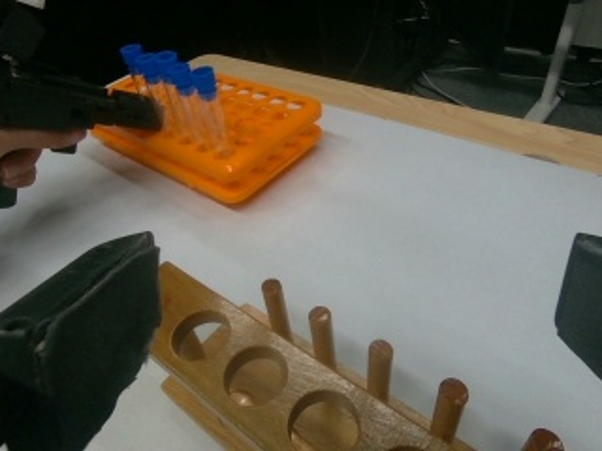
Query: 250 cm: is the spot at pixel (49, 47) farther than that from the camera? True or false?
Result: false
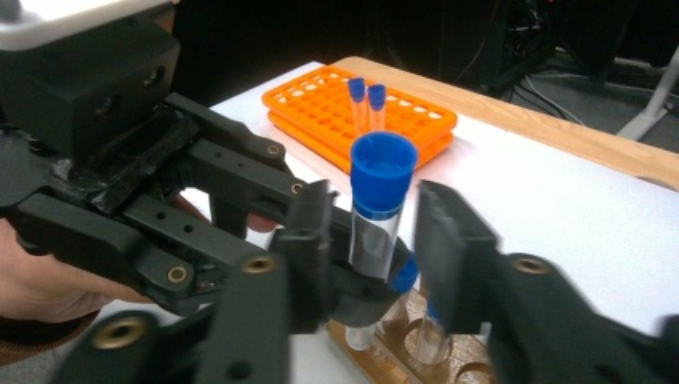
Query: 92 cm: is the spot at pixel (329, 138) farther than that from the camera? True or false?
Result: false
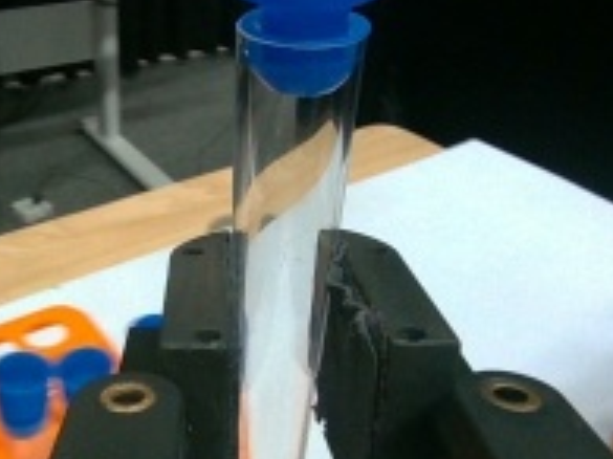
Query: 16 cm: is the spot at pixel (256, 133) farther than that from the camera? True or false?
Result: false
